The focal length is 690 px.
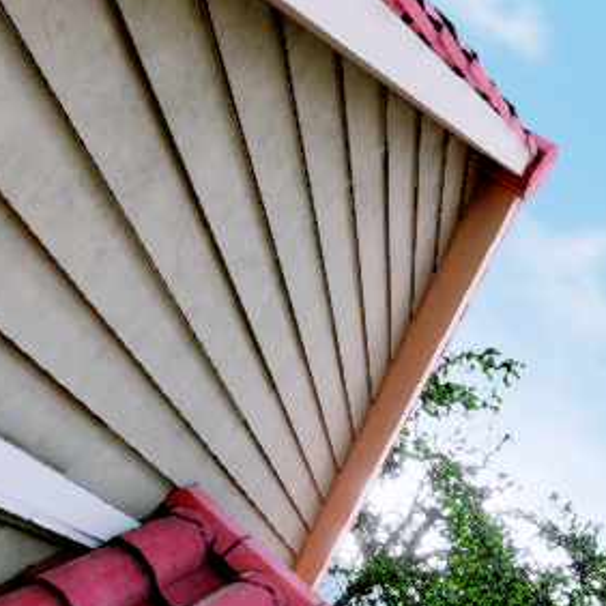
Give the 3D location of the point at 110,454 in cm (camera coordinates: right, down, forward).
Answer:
(-80, 64, 286)

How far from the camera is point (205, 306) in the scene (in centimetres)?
280

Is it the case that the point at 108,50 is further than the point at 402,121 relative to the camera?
No

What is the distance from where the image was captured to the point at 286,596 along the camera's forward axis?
3202mm

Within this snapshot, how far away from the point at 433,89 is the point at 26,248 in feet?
5.20

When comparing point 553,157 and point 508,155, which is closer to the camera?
point 508,155

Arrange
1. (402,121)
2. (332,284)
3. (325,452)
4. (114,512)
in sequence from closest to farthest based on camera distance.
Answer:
(114,512), (402,121), (332,284), (325,452)

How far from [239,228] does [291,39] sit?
703 millimetres

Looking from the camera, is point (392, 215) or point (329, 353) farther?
point (329, 353)

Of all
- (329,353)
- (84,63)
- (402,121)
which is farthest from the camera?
(329,353)

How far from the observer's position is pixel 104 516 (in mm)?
2987

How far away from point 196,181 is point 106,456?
49.0 inches

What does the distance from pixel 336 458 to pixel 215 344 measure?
113 inches

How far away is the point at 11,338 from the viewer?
2.07 metres

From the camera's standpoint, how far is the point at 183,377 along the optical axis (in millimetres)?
2971

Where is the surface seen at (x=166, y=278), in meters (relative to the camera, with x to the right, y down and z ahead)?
(-0.48, -0.08, 2.49)

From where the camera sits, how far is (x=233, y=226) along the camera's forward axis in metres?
2.65

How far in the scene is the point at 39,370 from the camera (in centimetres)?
226

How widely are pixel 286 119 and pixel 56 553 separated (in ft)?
6.85

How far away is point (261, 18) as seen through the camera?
2182 millimetres

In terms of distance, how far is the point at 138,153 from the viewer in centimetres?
208

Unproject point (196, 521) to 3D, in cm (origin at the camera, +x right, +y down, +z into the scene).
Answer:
(-54, 112, 343)

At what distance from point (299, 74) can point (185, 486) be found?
218 cm
